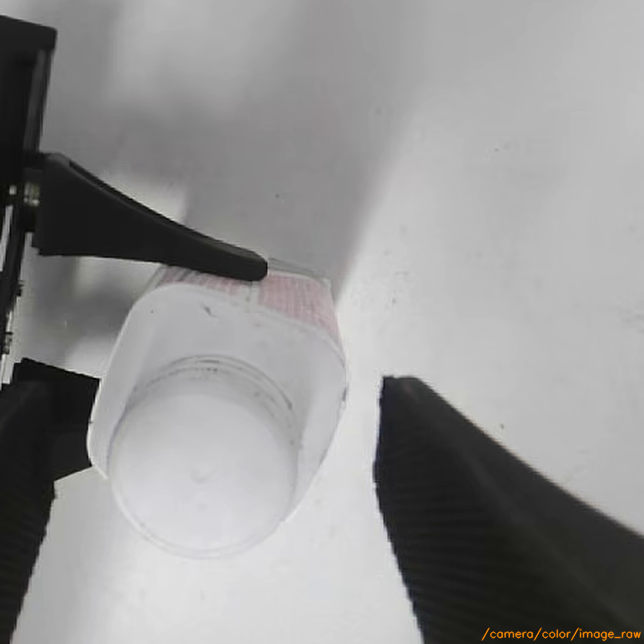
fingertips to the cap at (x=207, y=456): Left by 0.002 m, down by 0.012 m, forward by 0.008 m
